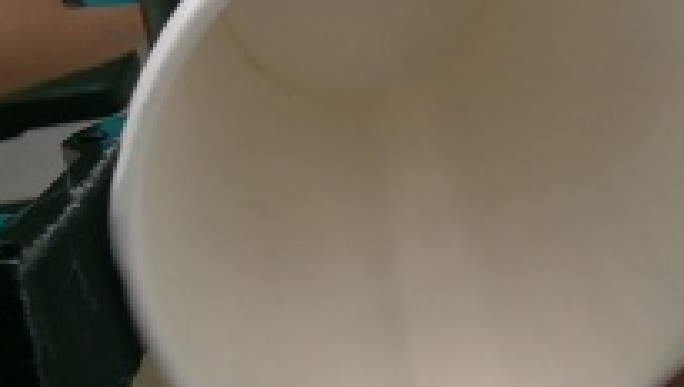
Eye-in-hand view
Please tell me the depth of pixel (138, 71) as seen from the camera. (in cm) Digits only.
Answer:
49.1
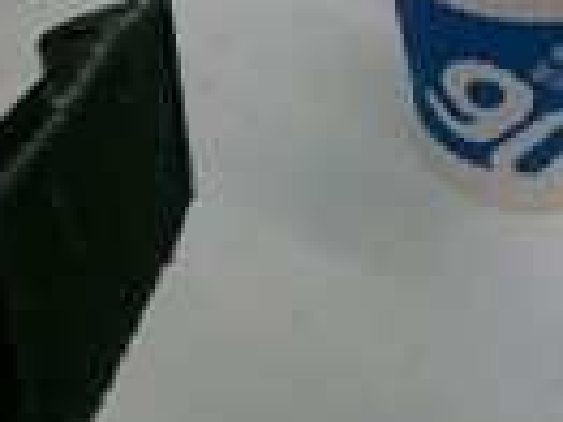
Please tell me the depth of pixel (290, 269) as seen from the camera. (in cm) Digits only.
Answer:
23.4
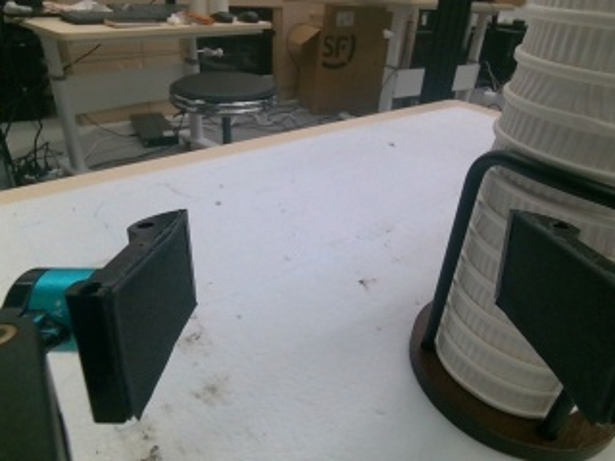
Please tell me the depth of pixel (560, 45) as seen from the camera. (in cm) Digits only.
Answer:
13.5
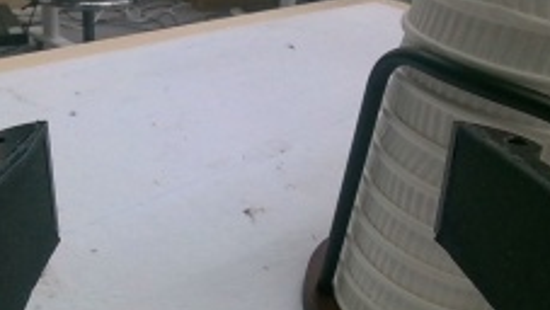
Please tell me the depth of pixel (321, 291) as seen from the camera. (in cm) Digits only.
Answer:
24.1
